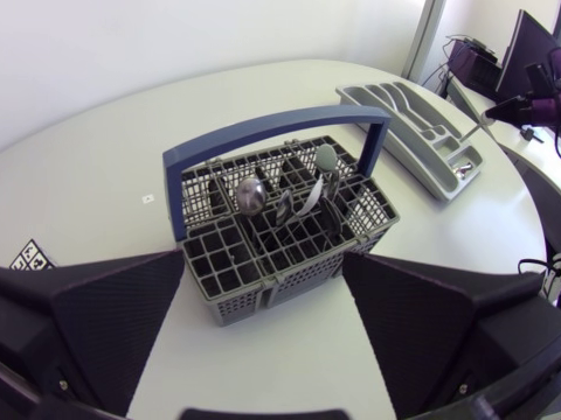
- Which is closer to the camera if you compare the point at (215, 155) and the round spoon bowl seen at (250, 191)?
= point at (215, 155)
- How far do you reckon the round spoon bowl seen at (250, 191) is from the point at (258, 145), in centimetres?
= 28.1
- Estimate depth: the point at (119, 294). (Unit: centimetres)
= 6.0
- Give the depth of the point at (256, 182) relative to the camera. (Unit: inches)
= 9.1
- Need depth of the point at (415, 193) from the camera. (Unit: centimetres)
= 46.8
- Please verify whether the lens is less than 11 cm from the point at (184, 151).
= No.
